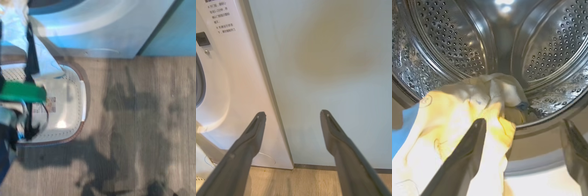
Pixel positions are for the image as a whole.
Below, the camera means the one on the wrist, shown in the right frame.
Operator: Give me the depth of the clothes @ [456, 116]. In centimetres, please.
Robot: 28.0 centimetres.
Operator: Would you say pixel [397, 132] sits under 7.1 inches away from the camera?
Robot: No.
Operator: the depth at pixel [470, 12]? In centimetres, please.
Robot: 50.5 centimetres.
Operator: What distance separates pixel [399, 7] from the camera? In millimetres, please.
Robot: 488 millimetres.
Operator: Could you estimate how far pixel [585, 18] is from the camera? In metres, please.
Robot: 0.460 metres.
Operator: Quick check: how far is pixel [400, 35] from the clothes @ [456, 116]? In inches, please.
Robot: 12.4 inches.
